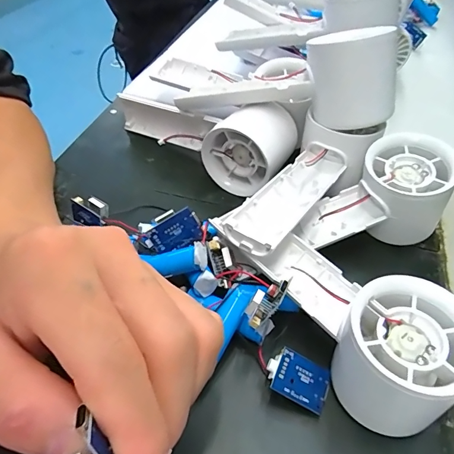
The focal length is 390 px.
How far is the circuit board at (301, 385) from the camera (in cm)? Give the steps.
Edge pixels: (267, 363), (327, 395)
True size ≈ 3.4 cm
Apparent size = √((327 − 267)² + (395 − 363)²) = 68 px
Depth = focal length × true size / apparent size = 390 × 3.4 / 68 = 19.5 cm
